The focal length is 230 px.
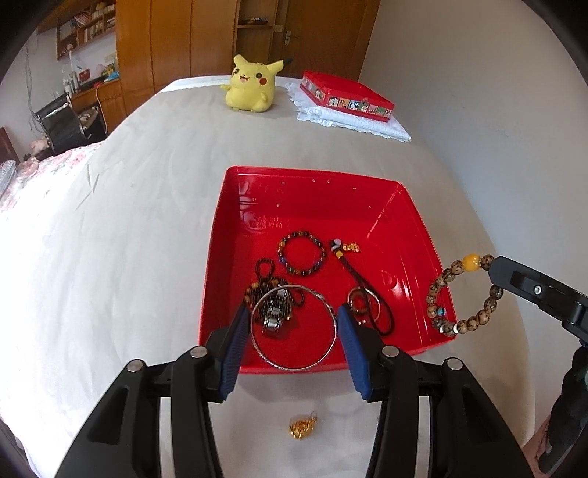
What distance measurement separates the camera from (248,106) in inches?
19.23

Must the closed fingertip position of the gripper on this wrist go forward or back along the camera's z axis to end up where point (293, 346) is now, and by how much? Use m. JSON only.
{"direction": "forward", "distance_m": 0.090}

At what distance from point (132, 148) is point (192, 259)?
34.9 cm

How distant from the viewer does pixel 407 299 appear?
267mm

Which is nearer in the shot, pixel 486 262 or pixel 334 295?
pixel 486 262

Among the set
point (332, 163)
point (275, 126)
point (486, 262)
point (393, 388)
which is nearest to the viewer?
point (393, 388)

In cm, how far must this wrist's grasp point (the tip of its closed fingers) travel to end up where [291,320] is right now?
11.3

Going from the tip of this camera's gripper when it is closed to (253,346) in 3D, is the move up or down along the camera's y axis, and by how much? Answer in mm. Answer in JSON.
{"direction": "down", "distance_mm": 64}

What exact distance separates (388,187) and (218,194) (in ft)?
0.827

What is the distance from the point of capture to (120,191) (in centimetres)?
29.6

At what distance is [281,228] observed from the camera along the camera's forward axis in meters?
0.300

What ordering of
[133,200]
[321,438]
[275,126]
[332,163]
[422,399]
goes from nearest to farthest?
[321,438] < [422,399] < [133,200] < [332,163] < [275,126]

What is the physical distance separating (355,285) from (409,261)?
89 mm

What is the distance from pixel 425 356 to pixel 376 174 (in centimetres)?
34.7

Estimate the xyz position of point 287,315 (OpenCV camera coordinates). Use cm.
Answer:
(-0.7, 6.6, 22.1)

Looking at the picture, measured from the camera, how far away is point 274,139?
1.419 ft

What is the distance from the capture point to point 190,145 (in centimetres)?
38.5

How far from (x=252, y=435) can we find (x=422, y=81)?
1.876 metres

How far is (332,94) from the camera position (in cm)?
49.2

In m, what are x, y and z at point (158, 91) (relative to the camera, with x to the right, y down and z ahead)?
(-1.219, -1.417, 1.368)

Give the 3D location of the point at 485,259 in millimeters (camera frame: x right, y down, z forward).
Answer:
(132, 6, 114)

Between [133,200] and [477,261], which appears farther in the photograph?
[133,200]

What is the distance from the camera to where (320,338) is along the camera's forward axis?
0.229 metres

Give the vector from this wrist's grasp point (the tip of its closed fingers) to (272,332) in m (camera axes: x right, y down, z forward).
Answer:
(-0.022, 0.050, 0.087)

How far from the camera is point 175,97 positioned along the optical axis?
55.0cm

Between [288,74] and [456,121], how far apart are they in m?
1.831

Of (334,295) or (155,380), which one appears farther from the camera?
(334,295)
